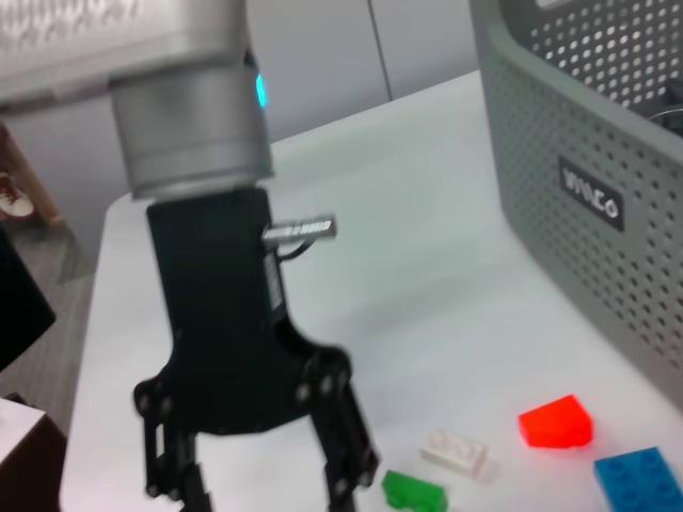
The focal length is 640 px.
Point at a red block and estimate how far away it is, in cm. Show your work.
Pixel: (560, 424)
Opposite edges: (526, 440), (588, 415)
Size in the image = sqrt((588 - 526)**2 + (440 - 415)**2) = 67 px
Actual size ~ 3.3 cm
Distance from the camera = focal length * actual size / size in the image = 640 * 3.3 / 67 = 31.5 cm
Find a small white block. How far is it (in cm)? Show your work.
Pixel: (444, 448)
Opposite edges: (426, 441), (483, 463)
Size in the image = sqrt((483 - 426)**2 + (463 - 441)**2) = 61 px
Actual size ~ 3.1 cm
Distance from the camera = focal length * actual size / size in the image = 640 * 3.1 / 61 = 32.5 cm
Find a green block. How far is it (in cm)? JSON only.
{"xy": [407, 493], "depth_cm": 32.1}
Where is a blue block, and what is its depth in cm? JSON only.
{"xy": [636, 480], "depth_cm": 29.8}
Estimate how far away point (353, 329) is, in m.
0.437
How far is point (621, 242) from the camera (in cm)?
30.6
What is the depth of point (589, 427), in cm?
32.3
